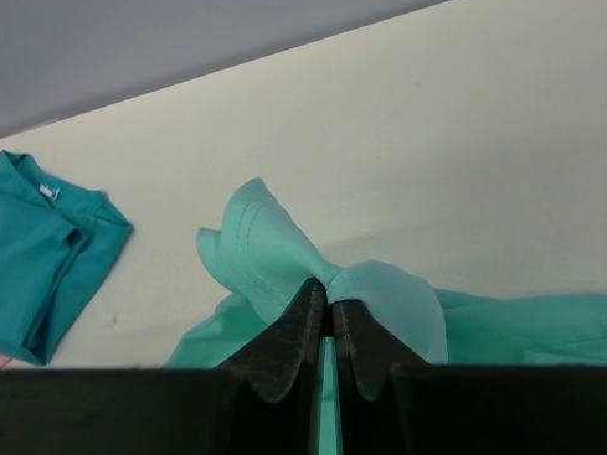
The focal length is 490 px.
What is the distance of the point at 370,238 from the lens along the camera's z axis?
0.469 meters

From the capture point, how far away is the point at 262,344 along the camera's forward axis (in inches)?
3.61

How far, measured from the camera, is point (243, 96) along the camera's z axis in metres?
0.572

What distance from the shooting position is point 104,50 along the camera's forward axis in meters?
0.555

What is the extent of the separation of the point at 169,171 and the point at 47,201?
0.550 feet

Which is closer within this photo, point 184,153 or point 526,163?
point 526,163

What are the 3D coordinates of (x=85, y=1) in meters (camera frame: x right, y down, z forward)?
(-0.214, -0.222, 0.484)

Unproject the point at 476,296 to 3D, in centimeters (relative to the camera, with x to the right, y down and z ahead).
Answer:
(15.0, 6.0, 41.7)

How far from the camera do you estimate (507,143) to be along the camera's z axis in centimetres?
44.5

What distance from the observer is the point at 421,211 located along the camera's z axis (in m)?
0.458

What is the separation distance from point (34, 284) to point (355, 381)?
565mm

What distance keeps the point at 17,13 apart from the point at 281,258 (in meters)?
0.500

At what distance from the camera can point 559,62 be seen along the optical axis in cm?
44.8

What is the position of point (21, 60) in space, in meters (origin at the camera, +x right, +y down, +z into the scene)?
(-0.316, -0.188, 0.558)

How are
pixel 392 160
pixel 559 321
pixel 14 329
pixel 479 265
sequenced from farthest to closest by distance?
pixel 14 329, pixel 392 160, pixel 479 265, pixel 559 321

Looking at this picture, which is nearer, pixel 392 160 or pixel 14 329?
pixel 392 160

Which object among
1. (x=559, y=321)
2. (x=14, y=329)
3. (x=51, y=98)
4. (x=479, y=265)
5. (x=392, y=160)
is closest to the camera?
(x=559, y=321)

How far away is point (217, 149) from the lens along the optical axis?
1.851 feet

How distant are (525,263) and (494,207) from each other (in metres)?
0.057

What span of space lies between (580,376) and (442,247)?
42.4 cm

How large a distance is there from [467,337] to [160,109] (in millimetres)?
446

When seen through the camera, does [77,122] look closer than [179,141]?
No

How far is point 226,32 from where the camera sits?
21.34 inches
